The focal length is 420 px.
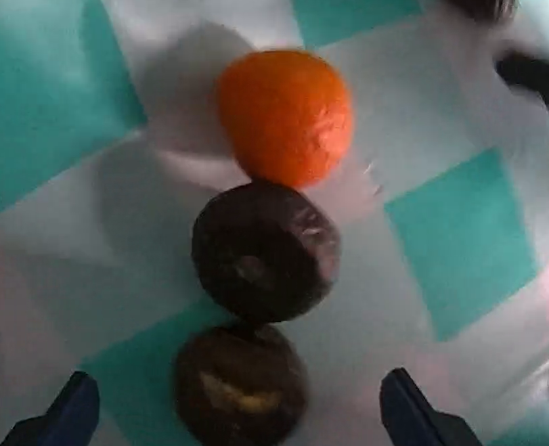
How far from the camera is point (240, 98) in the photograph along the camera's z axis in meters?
0.11

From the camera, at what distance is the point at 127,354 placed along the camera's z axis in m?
0.12

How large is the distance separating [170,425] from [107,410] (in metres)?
0.02

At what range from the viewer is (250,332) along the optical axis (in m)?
0.12

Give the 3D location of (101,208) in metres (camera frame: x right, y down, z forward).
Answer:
(-0.052, -0.005, 0.118)

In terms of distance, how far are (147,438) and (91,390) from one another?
1.23 inches

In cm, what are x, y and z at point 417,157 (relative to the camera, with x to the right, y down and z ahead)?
(4.8, -2.3, 13.4)

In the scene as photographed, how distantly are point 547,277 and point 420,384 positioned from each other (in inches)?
2.81

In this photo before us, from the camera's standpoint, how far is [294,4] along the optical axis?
128 mm

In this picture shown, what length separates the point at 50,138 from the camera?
115 mm

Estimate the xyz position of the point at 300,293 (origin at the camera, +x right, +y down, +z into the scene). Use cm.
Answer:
(0.7, 1.8, 10.9)

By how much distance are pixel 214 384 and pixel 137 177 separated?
6.5 centimetres

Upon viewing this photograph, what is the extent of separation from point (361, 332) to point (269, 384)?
0.04m

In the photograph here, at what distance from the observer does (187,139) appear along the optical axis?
0.404 ft

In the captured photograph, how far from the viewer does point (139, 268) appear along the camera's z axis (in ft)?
0.39

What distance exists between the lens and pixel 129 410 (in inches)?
4.62

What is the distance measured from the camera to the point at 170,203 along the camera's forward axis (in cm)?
12.1

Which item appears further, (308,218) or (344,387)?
(344,387)

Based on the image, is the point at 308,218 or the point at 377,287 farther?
the point at 377,287

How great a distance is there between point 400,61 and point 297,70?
0.160 feet
